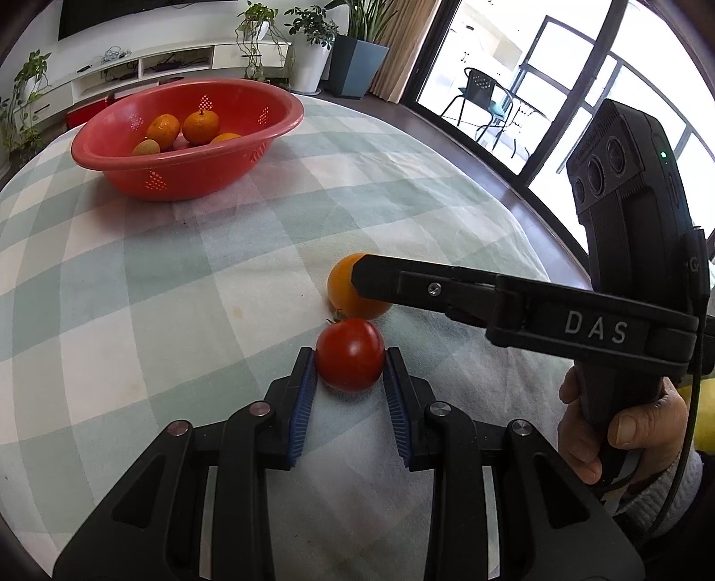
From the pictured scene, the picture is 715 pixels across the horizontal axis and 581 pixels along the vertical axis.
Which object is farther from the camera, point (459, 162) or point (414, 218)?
point (459, 162)

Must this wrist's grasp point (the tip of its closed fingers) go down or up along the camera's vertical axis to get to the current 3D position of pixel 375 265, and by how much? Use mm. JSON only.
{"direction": "up", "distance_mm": 44}

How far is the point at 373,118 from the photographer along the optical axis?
0.378 m

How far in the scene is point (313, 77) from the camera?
163.2 cm

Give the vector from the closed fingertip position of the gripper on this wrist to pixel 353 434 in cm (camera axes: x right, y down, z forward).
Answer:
(0.2, 3.4, -1.5)

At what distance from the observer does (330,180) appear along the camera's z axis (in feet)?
0.749

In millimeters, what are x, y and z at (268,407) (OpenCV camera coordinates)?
(-25, 38, 79)

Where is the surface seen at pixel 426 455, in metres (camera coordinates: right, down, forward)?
(0.021, 0.047, 0.064)

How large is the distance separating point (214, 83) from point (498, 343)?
1.068ft

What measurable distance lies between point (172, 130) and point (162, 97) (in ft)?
0.182

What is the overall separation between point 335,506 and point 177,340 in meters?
0.108

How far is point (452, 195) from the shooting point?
0.279 metres

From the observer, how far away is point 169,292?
12.9 centimetres

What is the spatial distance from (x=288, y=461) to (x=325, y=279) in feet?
0.366

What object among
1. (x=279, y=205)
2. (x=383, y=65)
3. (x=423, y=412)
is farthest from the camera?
(x=383, y=65)

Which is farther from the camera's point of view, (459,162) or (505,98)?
(505,98)

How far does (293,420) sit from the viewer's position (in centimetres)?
7.7

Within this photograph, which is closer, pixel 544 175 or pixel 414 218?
pixel 414 218

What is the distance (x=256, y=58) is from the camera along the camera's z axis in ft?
4.164

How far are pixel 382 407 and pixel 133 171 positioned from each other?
0.194m

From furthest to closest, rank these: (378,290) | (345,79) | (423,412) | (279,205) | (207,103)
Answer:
(345,79), (207,103), (279,205), (378,290), (423,412)

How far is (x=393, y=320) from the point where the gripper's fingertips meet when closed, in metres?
0.043

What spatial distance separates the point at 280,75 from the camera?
5.165 ft

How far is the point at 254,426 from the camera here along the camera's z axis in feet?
0.230

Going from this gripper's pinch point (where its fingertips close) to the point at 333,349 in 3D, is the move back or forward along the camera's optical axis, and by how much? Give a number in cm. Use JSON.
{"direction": "back", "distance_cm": 1.9}

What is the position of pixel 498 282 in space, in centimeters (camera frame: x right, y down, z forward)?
(4.0, -0.1, 6.6)

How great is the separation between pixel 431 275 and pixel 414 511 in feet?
0.365
